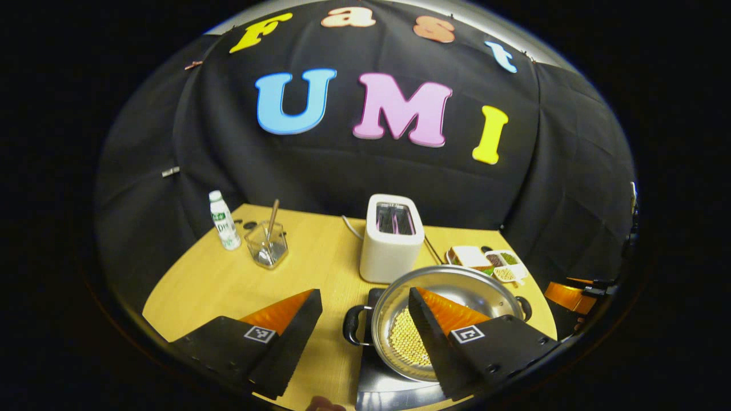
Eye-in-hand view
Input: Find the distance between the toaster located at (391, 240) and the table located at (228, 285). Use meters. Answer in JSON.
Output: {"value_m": 0.416}
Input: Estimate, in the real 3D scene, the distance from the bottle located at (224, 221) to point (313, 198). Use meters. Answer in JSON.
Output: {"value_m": 0.423}
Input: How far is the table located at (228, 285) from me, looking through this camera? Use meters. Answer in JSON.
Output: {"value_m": 0.316}
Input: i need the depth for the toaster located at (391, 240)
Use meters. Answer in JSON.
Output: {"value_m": 0.339}
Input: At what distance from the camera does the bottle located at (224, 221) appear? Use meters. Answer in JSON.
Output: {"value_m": 0.390}
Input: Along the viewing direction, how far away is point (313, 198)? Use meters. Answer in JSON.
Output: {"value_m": 0.770}
